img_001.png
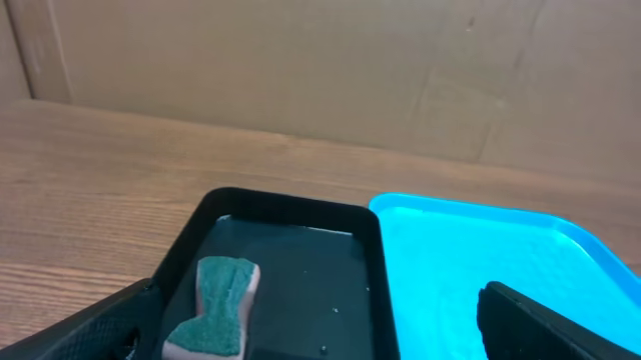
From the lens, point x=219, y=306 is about 25.0 centimeters away.
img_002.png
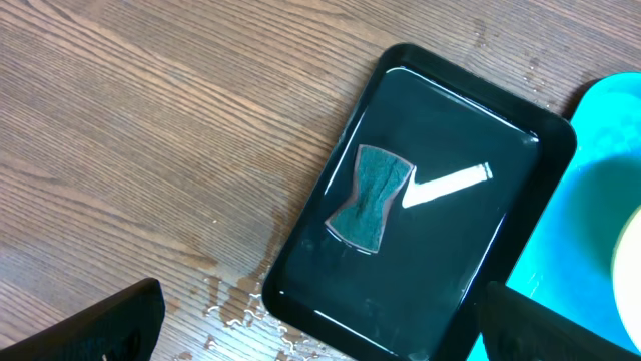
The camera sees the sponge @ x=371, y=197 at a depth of 29.8 centimeters.
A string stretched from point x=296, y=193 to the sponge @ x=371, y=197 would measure 7.7 centimeters.
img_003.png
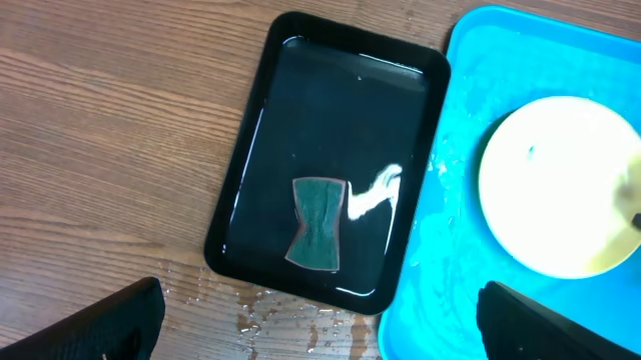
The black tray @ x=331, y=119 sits 35.3 centimeters from the camera.
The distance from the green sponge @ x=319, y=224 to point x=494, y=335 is 23.9 centimeters.
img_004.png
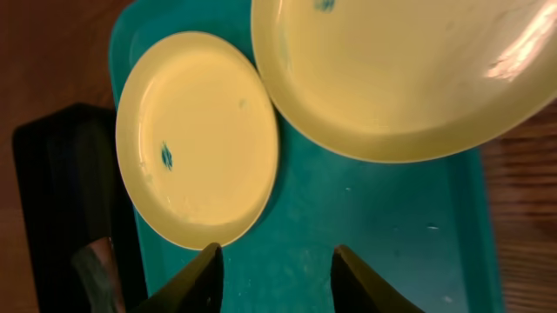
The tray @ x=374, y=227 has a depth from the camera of 19.7 centimeters.
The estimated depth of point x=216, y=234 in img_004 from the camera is 25.5 centimeters.
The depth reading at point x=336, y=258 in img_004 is 8.8 centimeters.
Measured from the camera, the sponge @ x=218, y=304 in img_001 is 25.1 centimeters away.
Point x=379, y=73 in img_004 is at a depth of 18.0 centimeters.
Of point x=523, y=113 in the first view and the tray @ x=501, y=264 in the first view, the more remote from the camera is point x=523, y=113 in the first view.
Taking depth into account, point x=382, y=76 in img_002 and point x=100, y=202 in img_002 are 31.5 centimeters apart.
